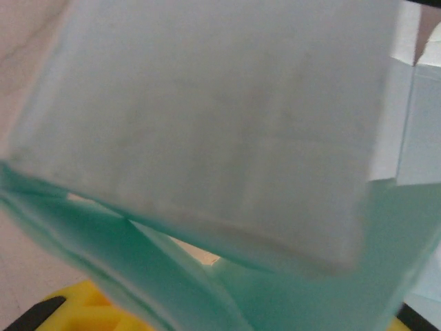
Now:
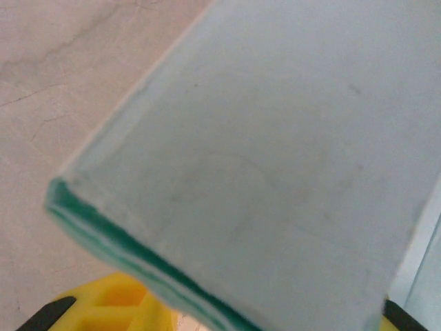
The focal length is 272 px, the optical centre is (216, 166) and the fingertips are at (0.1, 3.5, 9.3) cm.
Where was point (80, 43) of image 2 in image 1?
[36, 43]
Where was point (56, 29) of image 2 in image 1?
[8, 32]
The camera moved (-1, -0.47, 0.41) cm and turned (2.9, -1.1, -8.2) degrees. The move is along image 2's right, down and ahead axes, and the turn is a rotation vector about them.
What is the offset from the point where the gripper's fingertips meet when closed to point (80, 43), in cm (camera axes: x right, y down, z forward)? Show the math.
In image 1: (36, 43)
Lens distortion: small
Corrected for the turn = (36, 43) rotated by (-2.9, 1.1, 8.2) degrees = (65, 38)
Parallax in x = 65 - 80 = -15 px
Pixels from centre = 65 - 216 = -151 px
Depth = (focal length * move right - pixels from centre * move ahead) / parallax = (272 * (-1) - (-151) * 0.41) / (-15) = (-272 - (-61.91)) / (-15) = -210.09 / (-15) = 14.0 cm
Right of the camera = (x - centre x) * depth / focal length = (80 - 216) * 14.0 / 272 = -7.0 cm
Down from the camera = (y - centre y) * depth / focal length = (43 - 166) * 14.0 / 272 = -6.3 cm
From the fingertips = (right, down, depth) - fingertips = (-7.0, -6.3, 14.0) - (0.1, 3.5, 9.3) = (-7.1, -9.8, 4.7) cm
Between the fingers? no
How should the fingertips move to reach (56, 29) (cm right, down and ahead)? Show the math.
In image 1: (8, 32)
Lens distortion: small
Corrected for the turn = (8, 32) rotated by (-2.9, 1.1, 8.2) degrees = (41, 24)
Parallax in x = 41 - 56 = -15 px
Pixels from centre = 41 - 216 = -175 px
Depth = (focal length * move right - pixels from centre * move ahead) / parallax = (272 * (-1) - (-175) * 0.41) / (-15) = (-272 - (-71.75)) / (-15) = -200.25 / (-15) = 13.3 cm
Right of the camera = (x - centre x) * depth / focal length = (56 - 216) * 13.3 / 272 = -7.8 cm
Down from the camera = (y - centre y) * depth / focal length = (29 - 166) * 13.3 / 272 = -6.7 cm
From the fingertips = (right, down, depth) - fingertips = (-7.8, -6.7, 13.3) - (0.1, 3.5, 9.3) = (-7.9, -10.2, 4.0) cm
Between the fingers? no
